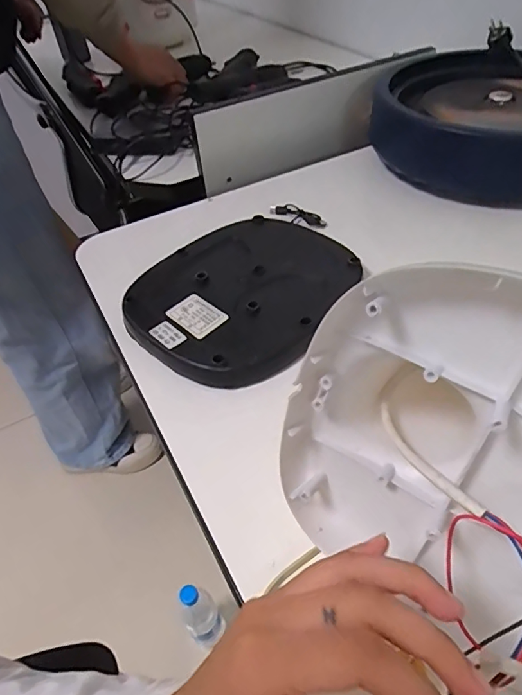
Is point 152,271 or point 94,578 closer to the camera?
point 152,271

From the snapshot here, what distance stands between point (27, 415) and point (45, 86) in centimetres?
82.4

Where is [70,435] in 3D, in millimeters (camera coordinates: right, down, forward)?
(-425, 197, 1064)

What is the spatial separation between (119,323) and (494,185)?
44.7cm

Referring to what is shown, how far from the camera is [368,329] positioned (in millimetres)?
246

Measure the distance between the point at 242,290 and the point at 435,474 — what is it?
26.1 cm

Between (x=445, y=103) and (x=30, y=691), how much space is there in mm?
696

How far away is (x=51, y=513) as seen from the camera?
4.361 feet

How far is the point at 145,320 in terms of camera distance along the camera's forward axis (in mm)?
416

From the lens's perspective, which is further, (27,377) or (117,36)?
(27,377)

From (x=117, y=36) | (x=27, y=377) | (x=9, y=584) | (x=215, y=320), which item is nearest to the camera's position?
(x=215, y=320)

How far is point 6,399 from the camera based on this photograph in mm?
1283

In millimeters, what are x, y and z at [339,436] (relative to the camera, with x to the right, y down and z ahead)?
(46, 52, 280)

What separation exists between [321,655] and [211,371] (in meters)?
0.24

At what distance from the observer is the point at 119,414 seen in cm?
106.4

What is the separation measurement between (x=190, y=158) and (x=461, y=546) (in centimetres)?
63.4

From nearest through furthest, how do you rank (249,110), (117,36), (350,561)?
(350,561) → (249,110) → (117,36)

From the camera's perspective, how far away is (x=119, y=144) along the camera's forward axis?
0.68 metres

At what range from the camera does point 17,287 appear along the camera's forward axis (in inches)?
30.95

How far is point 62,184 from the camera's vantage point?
1.09 metres

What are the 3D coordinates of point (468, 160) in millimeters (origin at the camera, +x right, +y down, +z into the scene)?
(231, -208, 532)

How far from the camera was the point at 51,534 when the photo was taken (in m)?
1.33

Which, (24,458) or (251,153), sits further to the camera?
(24,458)
